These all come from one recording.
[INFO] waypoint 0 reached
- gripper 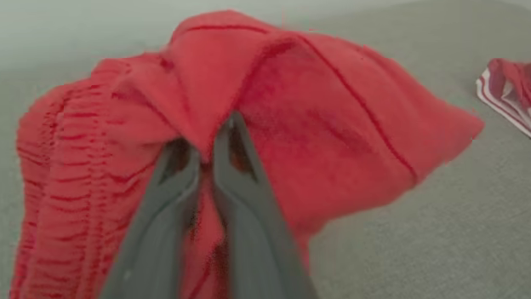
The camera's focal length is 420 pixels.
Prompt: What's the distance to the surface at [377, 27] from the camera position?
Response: The depth is 46.0 centimetres.

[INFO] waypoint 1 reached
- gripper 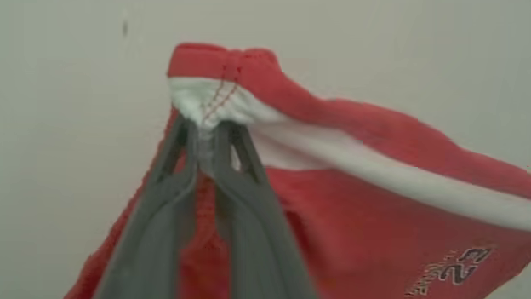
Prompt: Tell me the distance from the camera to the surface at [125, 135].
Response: Estimated at 31.0 centimetres.

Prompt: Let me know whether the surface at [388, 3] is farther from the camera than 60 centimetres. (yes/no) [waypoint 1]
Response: No.

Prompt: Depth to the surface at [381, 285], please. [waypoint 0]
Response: 25.1 centimetres or so.

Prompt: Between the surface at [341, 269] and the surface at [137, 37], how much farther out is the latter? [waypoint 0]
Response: Looks like 26.1 centimetres.

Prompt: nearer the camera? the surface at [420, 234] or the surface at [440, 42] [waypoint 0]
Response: Pretty sure it's the surface at [420, 234].

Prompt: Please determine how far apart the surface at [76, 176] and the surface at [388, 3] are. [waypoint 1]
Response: Straight line: 30.5 centimetres.

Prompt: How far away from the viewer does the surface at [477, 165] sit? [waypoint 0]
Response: 32.9 centimetres.

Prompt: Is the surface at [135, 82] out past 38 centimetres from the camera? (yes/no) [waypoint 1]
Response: No.

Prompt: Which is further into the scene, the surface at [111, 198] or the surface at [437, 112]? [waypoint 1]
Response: Farther: the surface at [437, 112]

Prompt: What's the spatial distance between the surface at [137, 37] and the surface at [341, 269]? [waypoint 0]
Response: The distance is about 39.9 centimetres.

